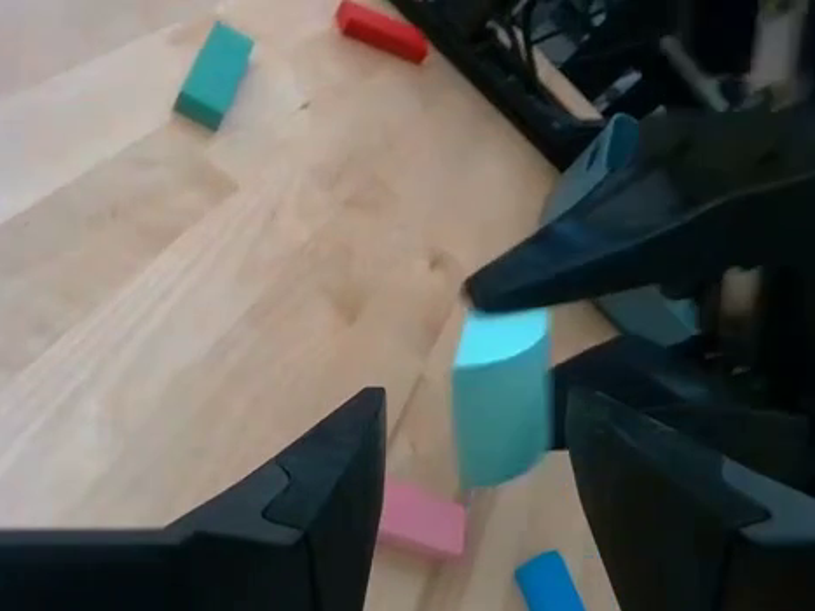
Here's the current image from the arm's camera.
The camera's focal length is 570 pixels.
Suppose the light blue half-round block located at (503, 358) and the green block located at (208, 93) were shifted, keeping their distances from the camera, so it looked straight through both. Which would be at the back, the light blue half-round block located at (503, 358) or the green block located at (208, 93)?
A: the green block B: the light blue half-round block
A
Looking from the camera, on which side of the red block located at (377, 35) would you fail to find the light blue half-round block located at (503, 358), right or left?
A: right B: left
B
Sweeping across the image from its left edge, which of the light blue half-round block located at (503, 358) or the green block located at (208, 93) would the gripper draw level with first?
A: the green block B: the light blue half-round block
A
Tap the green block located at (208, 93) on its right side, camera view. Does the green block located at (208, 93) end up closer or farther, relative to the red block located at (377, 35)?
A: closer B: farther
B
